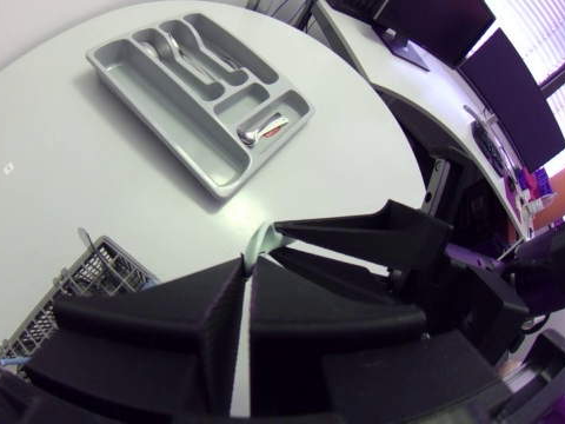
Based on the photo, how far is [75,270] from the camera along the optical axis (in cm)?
17.0

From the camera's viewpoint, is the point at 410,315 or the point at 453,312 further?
the point at 453,312

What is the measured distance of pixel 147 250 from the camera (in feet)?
1.027

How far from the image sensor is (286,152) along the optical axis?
472mm

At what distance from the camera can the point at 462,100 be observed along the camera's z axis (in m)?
1.258

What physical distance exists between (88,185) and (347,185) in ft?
1.472

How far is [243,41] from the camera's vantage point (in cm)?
46.7

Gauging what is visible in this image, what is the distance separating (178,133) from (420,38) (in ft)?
3.782

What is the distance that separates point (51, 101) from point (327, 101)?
0.585 meters

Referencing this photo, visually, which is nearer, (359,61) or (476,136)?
(359,61)

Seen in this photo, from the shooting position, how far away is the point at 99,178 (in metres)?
0.310

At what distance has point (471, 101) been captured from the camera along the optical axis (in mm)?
1410

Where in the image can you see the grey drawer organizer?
(154,118)

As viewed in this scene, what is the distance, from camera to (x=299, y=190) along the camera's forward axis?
453mm

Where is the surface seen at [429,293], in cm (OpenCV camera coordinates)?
(8.4, 4.8, 13.1)

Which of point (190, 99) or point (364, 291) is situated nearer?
point (364, 291)

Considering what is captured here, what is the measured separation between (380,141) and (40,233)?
71.0cm

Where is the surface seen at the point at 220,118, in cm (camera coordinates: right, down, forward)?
(-10.2, -15.7, 41.9)
